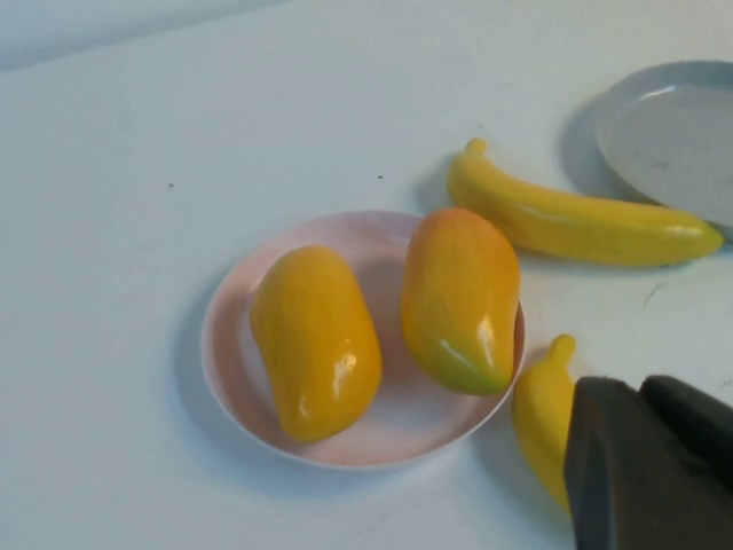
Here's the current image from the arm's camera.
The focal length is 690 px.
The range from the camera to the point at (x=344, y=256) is 44.4 cm.
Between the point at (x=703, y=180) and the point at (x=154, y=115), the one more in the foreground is the point at (x=703, y=180).
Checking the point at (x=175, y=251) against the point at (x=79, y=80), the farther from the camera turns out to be the point at (x=79, y=80).
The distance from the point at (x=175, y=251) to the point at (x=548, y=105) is 29.3 cm.
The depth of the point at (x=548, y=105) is 52.3 cm.
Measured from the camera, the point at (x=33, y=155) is 54.5 cm away.
